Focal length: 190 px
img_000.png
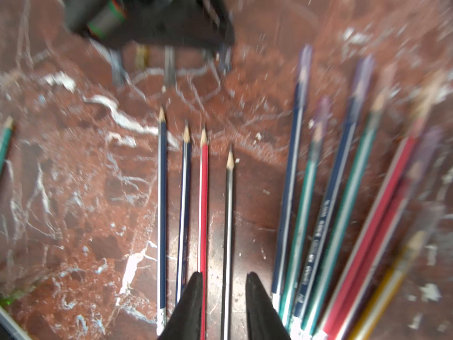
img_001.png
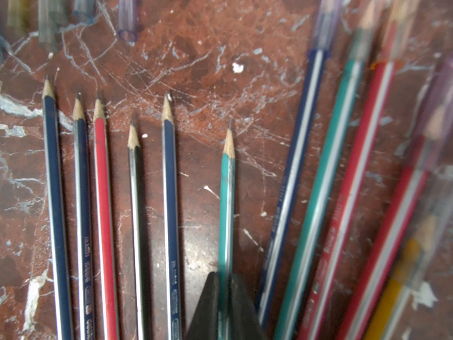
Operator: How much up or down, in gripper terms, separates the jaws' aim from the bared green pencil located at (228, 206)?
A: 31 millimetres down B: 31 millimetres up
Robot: B
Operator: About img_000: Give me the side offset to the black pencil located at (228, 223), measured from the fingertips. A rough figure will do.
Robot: 4 millimetres to the right
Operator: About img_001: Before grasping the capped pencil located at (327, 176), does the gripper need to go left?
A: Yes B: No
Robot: B
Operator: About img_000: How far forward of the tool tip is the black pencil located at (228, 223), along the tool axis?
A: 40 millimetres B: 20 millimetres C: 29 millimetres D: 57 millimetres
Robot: D
